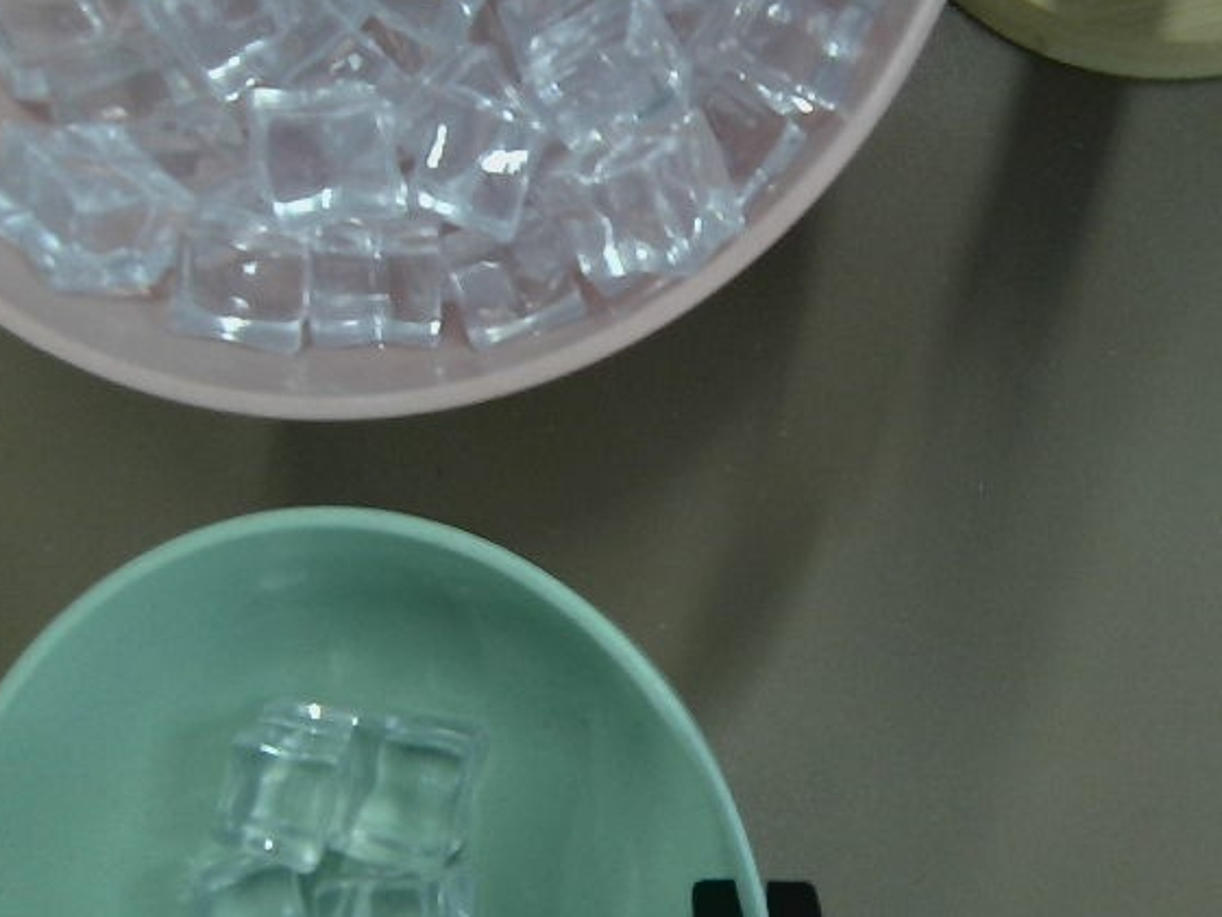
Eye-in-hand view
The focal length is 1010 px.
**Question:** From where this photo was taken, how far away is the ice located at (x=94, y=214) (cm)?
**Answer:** Maybe 17.9 cm.

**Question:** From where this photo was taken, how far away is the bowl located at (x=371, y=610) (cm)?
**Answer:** Maybe 18.6 cm.

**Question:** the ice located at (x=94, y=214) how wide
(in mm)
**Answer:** 27 mm, roughly.

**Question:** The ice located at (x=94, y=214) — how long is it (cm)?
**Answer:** Estimated 3.9 cm.

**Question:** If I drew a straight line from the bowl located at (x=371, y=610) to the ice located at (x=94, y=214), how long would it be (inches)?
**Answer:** That's roughly 3.4 in.

